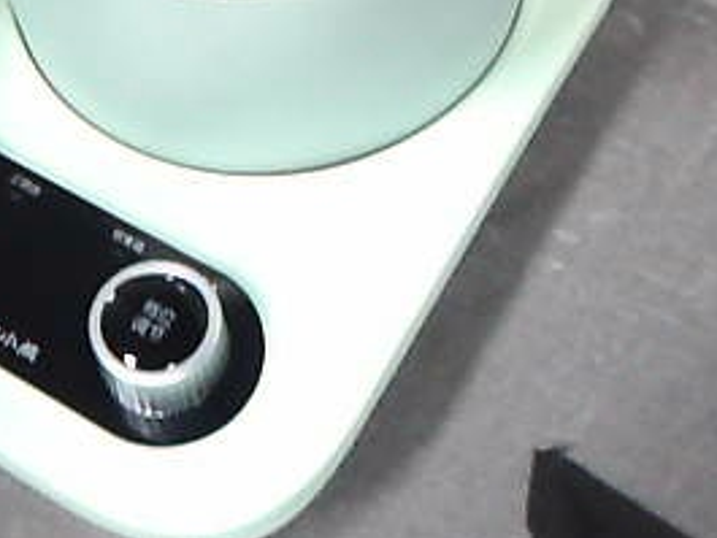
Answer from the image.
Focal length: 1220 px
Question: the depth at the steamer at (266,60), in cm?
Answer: It's roughly 28.1 centimeters from the lens.

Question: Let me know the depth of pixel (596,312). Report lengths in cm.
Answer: Maybe 37.9 centimeters.

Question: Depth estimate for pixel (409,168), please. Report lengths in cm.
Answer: 33.4 centimeters from the camera.

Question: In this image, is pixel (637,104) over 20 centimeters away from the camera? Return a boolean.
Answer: True

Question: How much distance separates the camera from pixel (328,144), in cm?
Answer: I'd estimate 32.4 centimeters.

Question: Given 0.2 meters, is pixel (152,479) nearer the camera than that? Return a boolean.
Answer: False

